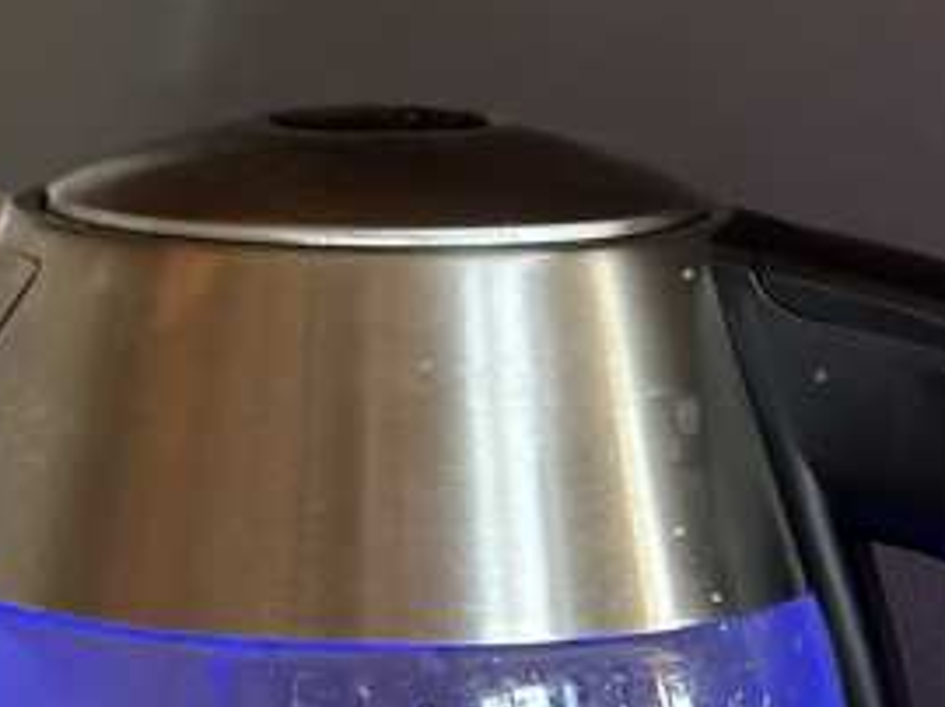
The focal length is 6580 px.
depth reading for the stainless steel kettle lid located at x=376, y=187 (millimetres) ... 874
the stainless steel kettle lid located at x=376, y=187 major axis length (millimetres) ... 86
